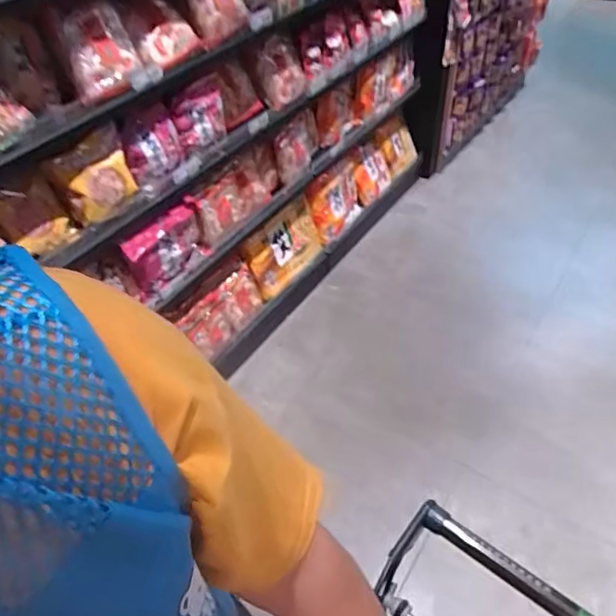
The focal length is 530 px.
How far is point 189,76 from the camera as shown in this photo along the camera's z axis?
1.447m

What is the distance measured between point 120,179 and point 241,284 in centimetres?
68.7

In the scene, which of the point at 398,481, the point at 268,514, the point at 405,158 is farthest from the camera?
the point at 405,158

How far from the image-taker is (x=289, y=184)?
202.9cm

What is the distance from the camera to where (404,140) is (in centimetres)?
264.6

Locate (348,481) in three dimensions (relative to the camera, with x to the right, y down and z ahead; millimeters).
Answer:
(134, 573, 1766)

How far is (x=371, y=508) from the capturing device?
5.678ft

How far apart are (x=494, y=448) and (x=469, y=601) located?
0.456 meters

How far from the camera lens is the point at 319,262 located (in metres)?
2.319

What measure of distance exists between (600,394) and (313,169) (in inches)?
53.79

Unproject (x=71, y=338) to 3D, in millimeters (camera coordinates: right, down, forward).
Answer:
(-109, 14, 246)

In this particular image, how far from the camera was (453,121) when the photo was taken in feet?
8.971

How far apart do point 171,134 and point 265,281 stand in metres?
0.751

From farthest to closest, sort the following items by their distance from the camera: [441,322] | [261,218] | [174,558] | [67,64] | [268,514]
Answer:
[441,322]
[261,218]
[67,64]
[268,514]
[174,558]

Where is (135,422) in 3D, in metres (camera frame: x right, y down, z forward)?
(-0.083, 0.055, 0.257)

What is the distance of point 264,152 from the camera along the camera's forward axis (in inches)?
72.97

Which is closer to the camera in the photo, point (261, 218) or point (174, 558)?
point (174, 558)

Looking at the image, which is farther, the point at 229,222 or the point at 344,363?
the point at 344,363

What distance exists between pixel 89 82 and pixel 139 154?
8.58 inches

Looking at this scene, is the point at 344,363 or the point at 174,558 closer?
the point at 174,558

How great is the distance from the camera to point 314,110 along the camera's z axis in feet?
7.171

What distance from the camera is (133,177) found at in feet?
4.625

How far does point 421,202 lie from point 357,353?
0.936m
